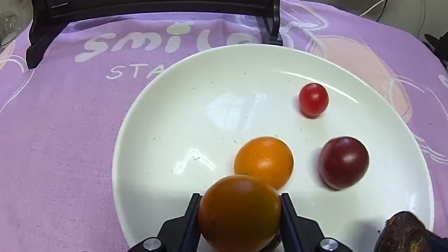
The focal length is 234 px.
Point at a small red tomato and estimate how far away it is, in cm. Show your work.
Position in the image: (313, 100)
Endpoints: (313, 82), (313, 118)
Span in pixels = 118 − 82 = 36 px
Actual span ≈ 3.3 cm
Depth = focal length × actual span / span in pixels = 234 × 3.3 / 36 = 21.4 cm
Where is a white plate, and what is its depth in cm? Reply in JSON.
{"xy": [166, 105], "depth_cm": 18.2}
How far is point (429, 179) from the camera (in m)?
0.16
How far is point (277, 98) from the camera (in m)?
0.22
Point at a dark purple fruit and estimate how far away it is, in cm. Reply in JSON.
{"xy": [344, 162], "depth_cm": 15.1}
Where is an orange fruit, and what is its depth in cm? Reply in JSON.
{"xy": [239, 216], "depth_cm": 9.2}
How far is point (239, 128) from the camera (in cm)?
19.6
